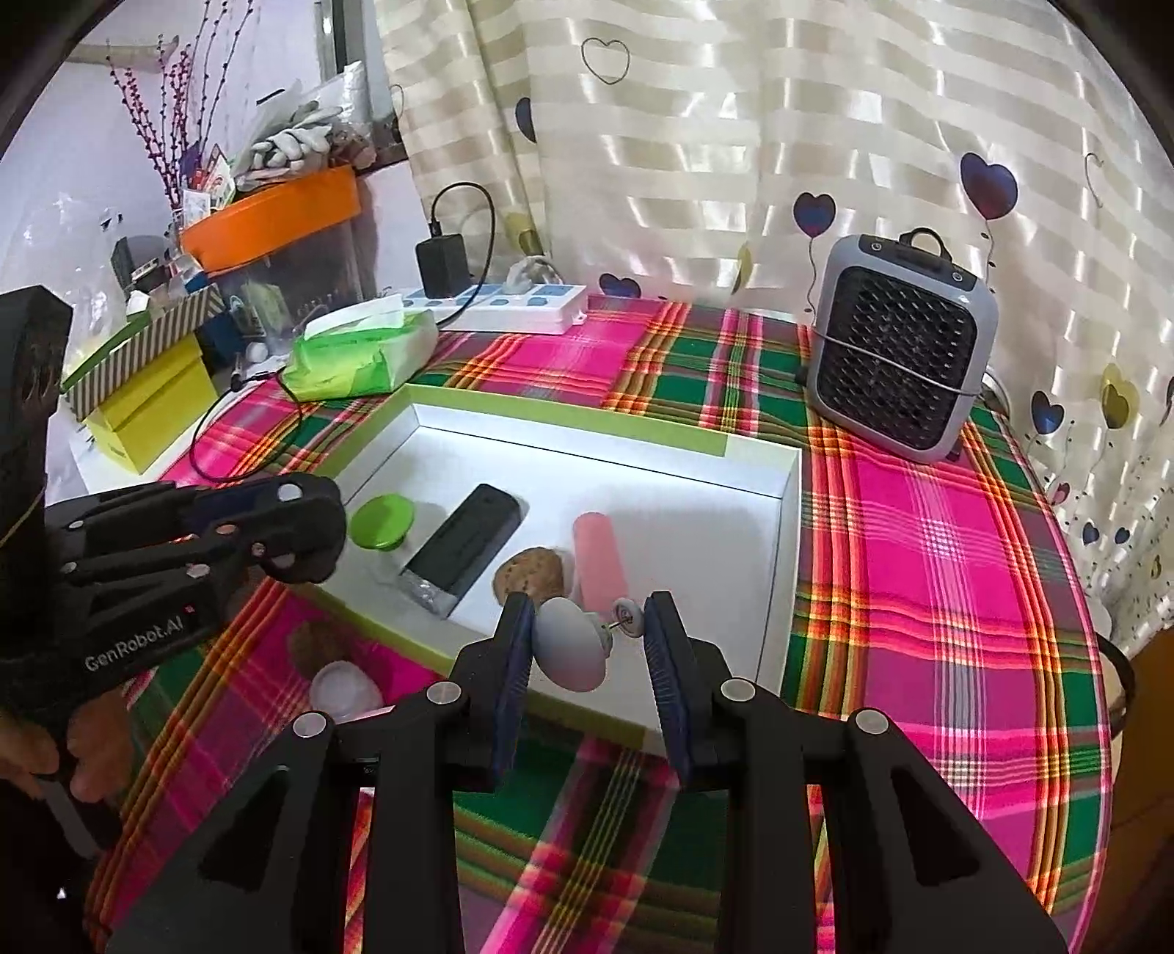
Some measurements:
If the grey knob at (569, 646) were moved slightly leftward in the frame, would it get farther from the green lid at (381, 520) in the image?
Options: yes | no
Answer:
no
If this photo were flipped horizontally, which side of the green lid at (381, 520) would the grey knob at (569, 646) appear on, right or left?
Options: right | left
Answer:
left
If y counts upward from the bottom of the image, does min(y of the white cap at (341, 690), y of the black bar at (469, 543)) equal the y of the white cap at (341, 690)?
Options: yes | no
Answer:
yes
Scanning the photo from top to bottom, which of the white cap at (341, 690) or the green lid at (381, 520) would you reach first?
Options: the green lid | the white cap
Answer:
the green lid
